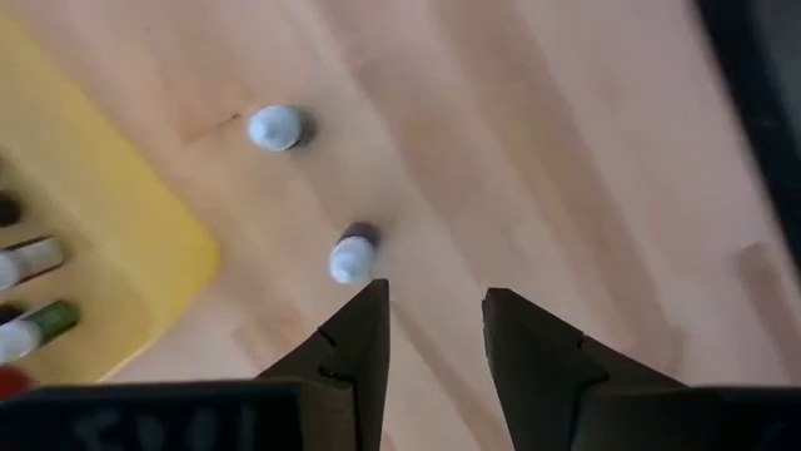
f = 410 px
[request] Is the bottle at 31,257 lost if only the left half of the frame is kept?
[reply] no
[request] If you walked around to the far side and faced the camera, would the bottle at 31,257 be on your left or right relative to the white cap at 348,264?
[reply] right
[request] Which side edge of the image, right or left, would the yellow tray at 140,267 reach if pushed sideways along the longest route out?
[reply] right
[request] Which direction, left or right, would you tug the yellow tray at 140,267 to get it farther from the middle of the image?
[reply] left
